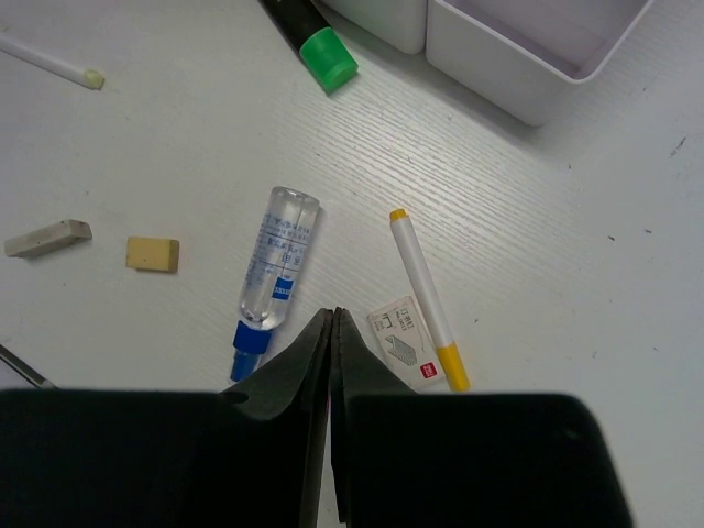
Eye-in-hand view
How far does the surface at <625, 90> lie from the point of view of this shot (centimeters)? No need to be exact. 27 cm.
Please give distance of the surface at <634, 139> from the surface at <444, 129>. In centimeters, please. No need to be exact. 12 cm.
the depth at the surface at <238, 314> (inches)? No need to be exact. 11 in.
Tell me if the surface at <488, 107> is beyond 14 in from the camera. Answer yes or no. No.
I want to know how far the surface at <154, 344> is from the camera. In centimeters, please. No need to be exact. 31 cm.
